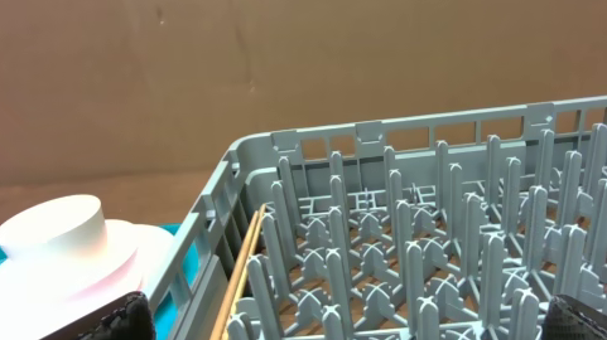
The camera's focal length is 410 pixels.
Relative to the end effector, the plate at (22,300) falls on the left.
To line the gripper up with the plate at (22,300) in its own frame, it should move 25.8 centimeters to the left and 15.9 centimeters down.
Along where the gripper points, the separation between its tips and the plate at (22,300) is 17.4 centimeters.
